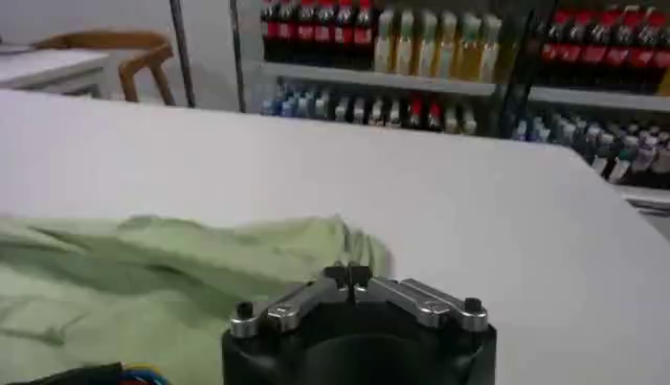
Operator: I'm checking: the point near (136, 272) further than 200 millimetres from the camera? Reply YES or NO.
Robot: YES.
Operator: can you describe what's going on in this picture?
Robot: a black and silver robot gripper is over a white table with a crumpled light green cloth on it. behind the table there are shelves full of bottled drinks, and a wooden chair stands by another white table off to the left.
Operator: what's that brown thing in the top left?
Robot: it's a wooden chair with a curved back.
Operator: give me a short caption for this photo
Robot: a robot gripper at a white tabletop with rumpled fabric, in front of stocked drink shelves.
